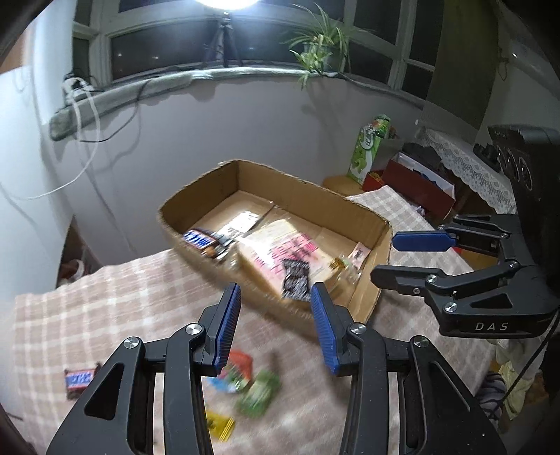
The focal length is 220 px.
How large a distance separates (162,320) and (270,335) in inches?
4.63

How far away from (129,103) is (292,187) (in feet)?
1.512

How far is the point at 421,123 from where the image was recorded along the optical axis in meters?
0.815

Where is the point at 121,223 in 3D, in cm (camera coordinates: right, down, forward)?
(-50.0, -3.1, 56.8)

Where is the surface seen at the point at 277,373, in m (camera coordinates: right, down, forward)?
(0.001, 0.135, 0.174)

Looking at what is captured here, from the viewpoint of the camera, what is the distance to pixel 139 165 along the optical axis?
489 millimetres

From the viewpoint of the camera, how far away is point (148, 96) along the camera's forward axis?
378 millimetres

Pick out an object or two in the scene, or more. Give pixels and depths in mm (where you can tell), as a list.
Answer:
- cardboard box (371, 280)
- checked cloth (140, 291): 215 mm
- pale packet (280, 249): 224 mm
- dark wrapper (296, 278): 186 mm
- blue bar (200, 240): 231 mm

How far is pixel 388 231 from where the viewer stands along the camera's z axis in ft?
0.798

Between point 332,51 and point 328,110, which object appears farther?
point 328,110

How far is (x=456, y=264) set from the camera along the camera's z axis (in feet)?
0.925

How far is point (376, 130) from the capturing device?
27.49 inches

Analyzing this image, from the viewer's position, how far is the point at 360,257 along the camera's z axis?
26.8 cm

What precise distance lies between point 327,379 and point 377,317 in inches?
3.78

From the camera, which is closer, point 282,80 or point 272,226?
point 272,226

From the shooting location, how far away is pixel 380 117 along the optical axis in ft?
2.338

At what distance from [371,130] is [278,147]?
37.5 centimetres

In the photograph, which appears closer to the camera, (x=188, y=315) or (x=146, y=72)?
(x=188, y=315)
